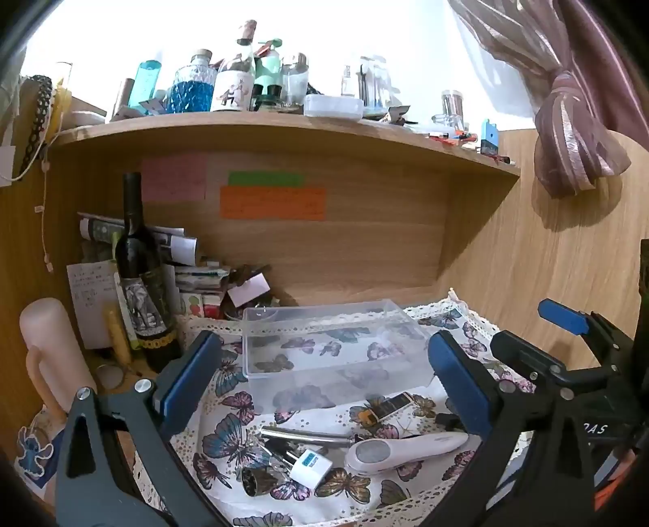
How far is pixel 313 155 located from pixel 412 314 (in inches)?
15.66

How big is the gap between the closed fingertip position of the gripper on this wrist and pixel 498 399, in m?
0.093

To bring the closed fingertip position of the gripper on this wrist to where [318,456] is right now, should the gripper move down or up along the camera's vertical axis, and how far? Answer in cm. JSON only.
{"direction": "down", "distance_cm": 14.4}

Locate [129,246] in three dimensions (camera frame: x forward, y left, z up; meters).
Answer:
(0.249, 0.252, 0.020)

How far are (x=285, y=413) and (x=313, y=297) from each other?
0.984ft

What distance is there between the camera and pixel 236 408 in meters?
0.259

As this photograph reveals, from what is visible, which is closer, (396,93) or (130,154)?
(130,154)

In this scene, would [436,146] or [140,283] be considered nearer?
[140,283]

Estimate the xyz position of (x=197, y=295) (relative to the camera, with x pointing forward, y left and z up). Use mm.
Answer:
(360, 203, -54)

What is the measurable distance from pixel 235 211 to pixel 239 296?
0.528ft

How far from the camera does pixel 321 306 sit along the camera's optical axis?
40.7cm

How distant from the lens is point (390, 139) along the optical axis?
0.268 metres

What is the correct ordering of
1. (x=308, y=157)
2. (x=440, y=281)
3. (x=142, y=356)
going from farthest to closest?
(x=440, y=281) > (x=308, y=157) > (x=142, y=356)

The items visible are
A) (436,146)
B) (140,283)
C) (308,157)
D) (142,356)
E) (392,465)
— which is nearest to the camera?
(392,465)

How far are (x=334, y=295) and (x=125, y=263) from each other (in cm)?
42.1

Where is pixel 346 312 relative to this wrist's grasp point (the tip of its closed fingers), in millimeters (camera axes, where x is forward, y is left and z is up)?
(301, -39, -55)

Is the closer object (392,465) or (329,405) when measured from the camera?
(392,465)

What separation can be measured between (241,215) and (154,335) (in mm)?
272

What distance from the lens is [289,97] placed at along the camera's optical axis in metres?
0.316

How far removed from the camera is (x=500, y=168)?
0.325 metres

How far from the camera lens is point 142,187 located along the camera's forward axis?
0.377m

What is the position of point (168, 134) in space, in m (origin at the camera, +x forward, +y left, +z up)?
(0.232, 0.192, 0.156)

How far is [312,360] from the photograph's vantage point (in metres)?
0.376

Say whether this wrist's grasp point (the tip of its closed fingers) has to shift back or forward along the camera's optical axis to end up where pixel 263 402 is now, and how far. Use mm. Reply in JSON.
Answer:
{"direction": "forward", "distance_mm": 122}

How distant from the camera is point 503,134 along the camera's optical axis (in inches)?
14.18

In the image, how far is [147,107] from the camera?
8.27 inches

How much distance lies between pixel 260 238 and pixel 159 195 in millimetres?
227
